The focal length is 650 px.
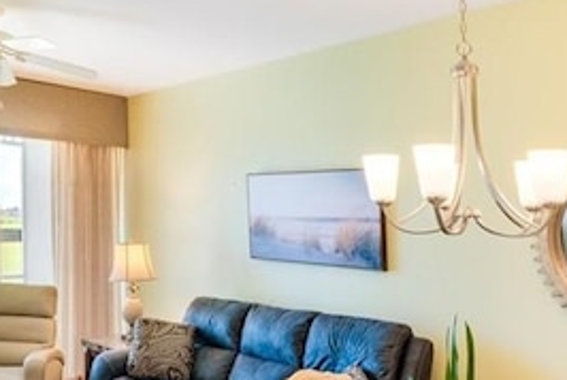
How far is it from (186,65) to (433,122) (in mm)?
2020

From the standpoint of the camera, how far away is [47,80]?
5.51 m

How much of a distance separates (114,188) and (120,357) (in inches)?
83.1

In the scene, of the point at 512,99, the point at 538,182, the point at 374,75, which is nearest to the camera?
the point at 538,182

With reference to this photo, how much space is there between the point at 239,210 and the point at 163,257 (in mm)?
1143

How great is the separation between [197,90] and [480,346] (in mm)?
3133

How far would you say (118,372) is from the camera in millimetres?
4338

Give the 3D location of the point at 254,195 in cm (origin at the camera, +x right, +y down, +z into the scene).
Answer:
(-22, 5, 486)

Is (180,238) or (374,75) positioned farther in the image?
(180,238)

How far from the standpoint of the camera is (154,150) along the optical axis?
5911 mm

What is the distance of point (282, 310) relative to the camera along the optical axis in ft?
14.0

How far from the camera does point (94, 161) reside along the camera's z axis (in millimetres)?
5979

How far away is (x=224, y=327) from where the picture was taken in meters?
4.45

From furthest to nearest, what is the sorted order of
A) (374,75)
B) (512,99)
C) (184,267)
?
(184,267), (374,75), (512,99)

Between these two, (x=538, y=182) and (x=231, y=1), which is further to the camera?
(x=231, y=1)

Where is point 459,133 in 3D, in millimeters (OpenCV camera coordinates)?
(550, -169, 2125)

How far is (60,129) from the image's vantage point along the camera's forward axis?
5638mm

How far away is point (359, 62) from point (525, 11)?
41.7 inches

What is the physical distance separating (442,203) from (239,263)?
321 centimetres

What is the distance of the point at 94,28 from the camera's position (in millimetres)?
4036

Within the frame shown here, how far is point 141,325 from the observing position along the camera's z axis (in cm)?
447

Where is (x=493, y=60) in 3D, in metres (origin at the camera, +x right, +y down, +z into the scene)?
(1.09, -0.66, 3.60)

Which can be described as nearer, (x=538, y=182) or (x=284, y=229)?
(x=538, y=182)
